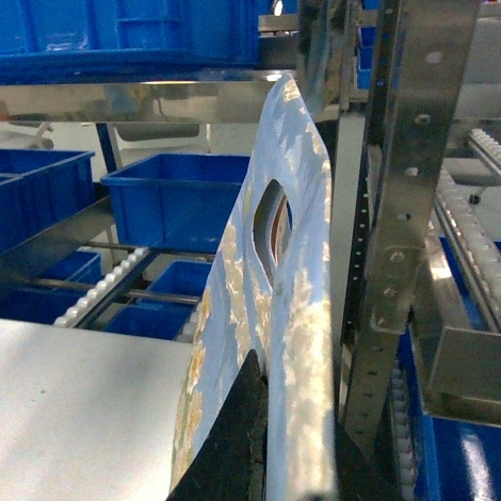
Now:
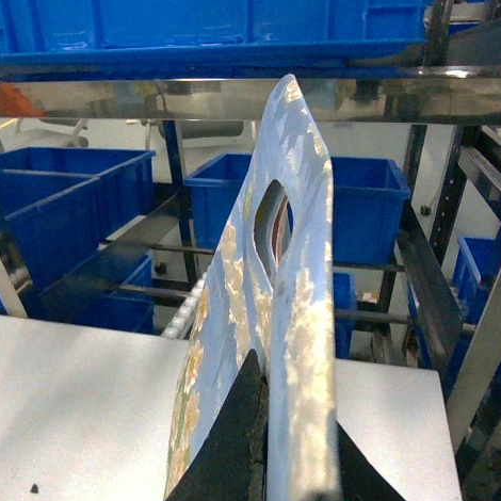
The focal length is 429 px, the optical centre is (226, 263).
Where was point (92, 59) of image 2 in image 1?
out of view
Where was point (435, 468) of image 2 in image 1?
hidden
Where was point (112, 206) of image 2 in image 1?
[42, 204]
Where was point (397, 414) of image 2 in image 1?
hidden
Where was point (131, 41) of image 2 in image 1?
out of view
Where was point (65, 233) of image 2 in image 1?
out of view
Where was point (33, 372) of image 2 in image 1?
out of view
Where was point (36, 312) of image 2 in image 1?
out of view
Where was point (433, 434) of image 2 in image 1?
hidden
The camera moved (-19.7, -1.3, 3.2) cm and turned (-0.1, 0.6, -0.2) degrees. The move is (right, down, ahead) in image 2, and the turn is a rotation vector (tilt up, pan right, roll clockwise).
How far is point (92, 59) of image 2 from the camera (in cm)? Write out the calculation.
Same point in image 1: out of view, so can't triangulate
Depth by eye: about 38.6 cm
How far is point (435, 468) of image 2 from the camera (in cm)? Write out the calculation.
Same point in image 1: hidden, so can't triangulate
Depth by eye: about 43.1 cm
